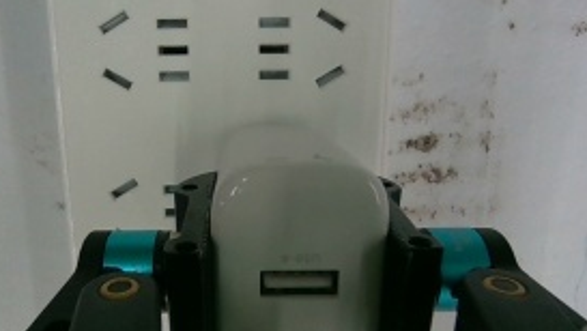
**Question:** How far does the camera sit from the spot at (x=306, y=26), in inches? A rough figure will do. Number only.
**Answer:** 5

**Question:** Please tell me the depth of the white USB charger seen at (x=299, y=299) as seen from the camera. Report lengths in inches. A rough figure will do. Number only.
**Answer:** 3

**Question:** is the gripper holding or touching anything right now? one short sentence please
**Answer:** yes, it's holding a white usb charger between its fingers.

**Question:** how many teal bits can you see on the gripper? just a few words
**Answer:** two, one per side

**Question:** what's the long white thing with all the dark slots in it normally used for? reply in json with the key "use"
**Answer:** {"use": "plugging in electrical devices to give them power"}

